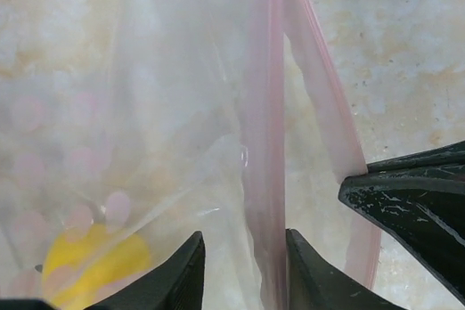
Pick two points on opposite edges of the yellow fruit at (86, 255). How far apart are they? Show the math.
Actual size ≈ 5.2 cm
Opposite edges: (71, 231), (105, 285)
Apparent size = √((105 - 71)² + (285 - 231)²) = 64 px
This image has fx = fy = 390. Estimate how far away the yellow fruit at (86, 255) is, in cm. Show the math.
Distance = focal length × actual size / apparent size = 390 × 5.2 / 64 = 31.7 cm
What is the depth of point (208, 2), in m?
0.302
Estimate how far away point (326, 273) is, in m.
0.101
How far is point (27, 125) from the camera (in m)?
0.302
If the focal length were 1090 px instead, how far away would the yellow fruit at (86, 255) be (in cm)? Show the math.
Distance = focal length × actual size / apparent size = 1090 × 5.2 / 64 = 88.6 cm
